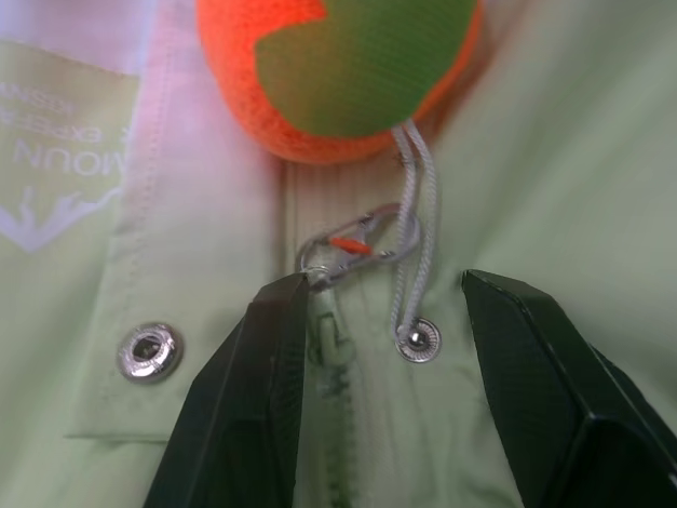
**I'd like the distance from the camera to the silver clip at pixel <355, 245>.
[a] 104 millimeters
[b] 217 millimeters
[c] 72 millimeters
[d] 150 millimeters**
a

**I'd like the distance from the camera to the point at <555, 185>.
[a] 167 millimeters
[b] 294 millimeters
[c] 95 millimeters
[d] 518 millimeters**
c

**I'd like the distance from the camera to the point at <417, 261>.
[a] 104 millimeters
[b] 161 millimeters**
a

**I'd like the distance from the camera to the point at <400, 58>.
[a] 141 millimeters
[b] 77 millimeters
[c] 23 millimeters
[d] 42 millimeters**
b

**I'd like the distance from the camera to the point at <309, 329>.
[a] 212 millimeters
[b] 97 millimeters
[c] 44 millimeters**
b

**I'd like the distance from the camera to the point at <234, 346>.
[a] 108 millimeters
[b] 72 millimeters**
b

